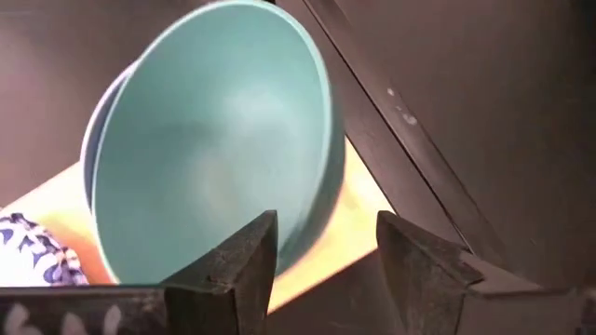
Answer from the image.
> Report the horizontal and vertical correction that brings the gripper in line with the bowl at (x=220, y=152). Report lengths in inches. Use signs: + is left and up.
[2.4, 0.1]
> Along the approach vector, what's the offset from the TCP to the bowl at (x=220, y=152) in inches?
3.3
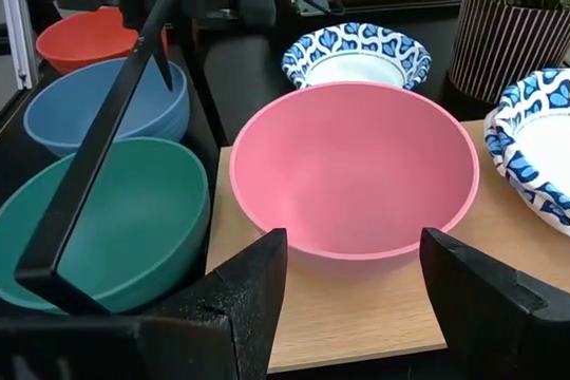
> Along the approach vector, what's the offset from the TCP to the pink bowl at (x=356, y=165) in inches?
6.6
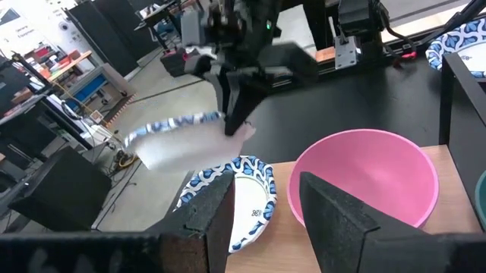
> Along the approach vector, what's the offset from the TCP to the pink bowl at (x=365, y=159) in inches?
7.6
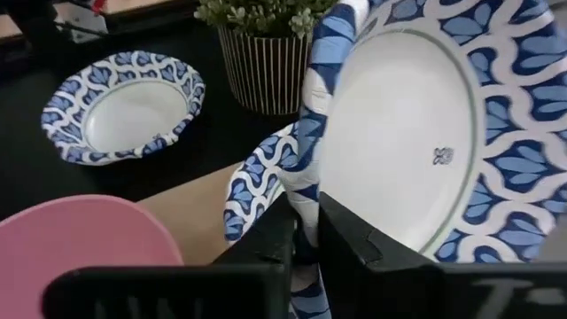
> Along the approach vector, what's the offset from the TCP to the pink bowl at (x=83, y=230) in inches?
2.7
